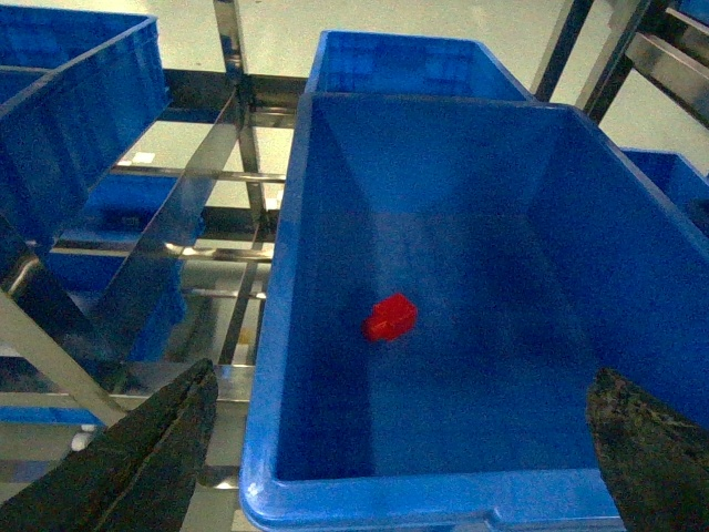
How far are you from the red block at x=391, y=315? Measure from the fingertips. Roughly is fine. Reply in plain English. Distance from the claw tips to the red block at x=391, y=315 is estimated at 37 cm.
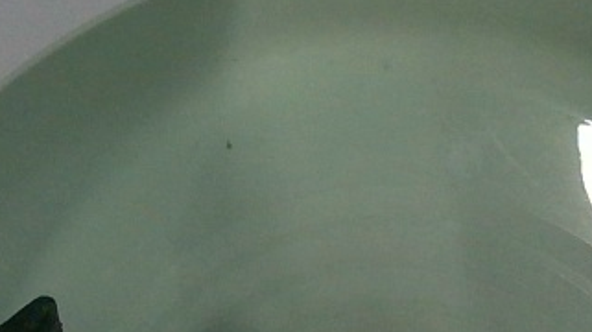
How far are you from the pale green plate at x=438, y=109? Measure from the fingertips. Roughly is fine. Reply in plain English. Distance from the claw tips to the pale green plate at x=438, y=109 is estimated at 4 cm.
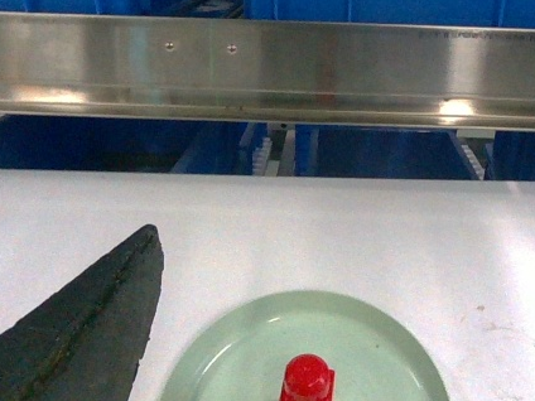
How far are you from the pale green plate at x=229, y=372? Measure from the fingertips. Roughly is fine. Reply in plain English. Distance from the claw tips to the pale green plate at x=229, y=372 is estimated at 30 cm.
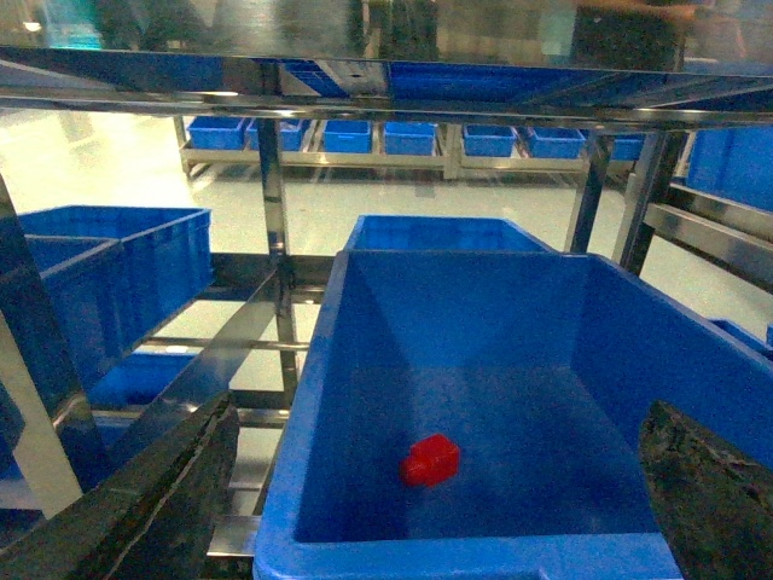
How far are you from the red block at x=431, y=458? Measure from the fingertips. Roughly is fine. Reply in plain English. Distance from the claw tips to the red block at x=431, y=458 is estimated at 38 cm.
